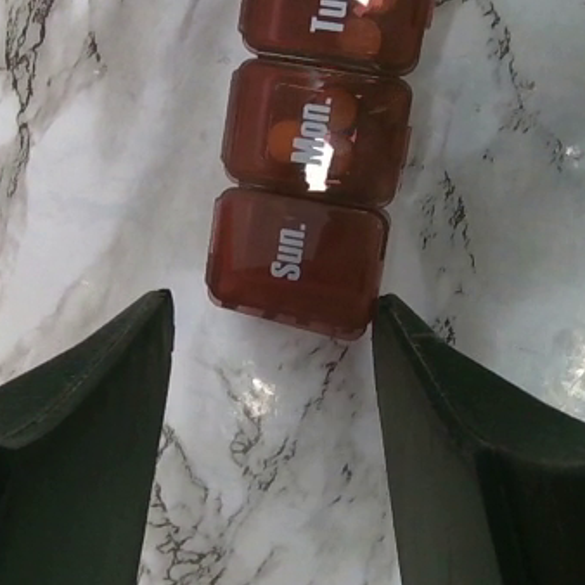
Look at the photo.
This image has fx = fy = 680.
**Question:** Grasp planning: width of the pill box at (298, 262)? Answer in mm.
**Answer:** 36mm

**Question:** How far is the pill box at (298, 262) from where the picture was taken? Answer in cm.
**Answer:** 14.1cm

